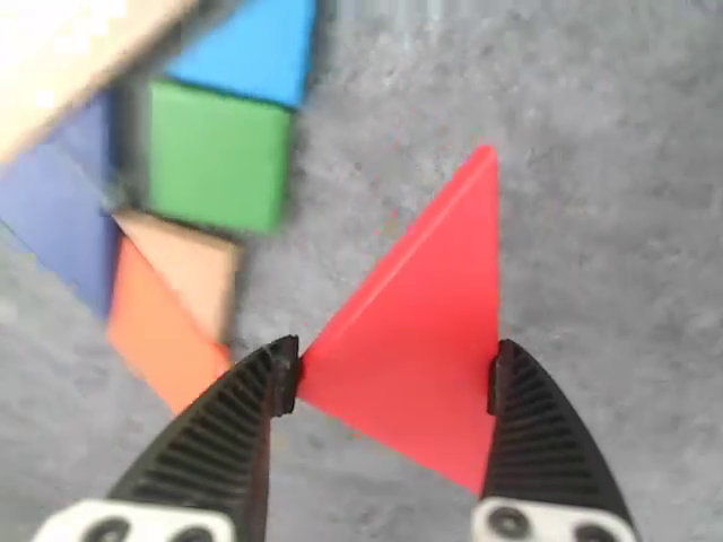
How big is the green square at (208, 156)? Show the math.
Actual span ≈ 3.8 cm
Opposite edges: (150, 147), (287, 168)
Apparent span = √((287 − 150)² + (168 − 147)²) = 139 px
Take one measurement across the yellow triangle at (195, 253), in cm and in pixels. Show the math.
Actual span ≈ 2.1 cm
Opposite edges: (164, 279), (216, 237)
Apparent span = √((216 − 164)² + (279 − 237)²) = 67 px
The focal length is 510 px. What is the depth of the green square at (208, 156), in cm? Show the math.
Distance from the camera = focal length × actual span ÷ apparent span = 510 × 3.8 ÷ 139 = 13.9 cm
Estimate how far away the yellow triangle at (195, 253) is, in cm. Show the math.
Distance from the camera = focal length × actual span ÷ apparent span = 510 × 2.1 ÷ 67 = 16.0 cm
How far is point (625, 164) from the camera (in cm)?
15.9
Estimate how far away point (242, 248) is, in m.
0.166
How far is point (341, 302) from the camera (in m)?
0.175
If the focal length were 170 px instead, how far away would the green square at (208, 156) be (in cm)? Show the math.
Distance from the camera = focal length × actual span ÷ apparent span = 170 × 3.8 ÷ 139 = 4.6 cm
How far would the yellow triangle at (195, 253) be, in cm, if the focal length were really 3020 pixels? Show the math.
Distance from the camera = focal length × actual span ÷ apparent span = 3020 × 2.1 ÷ 67 = 94.7 cm
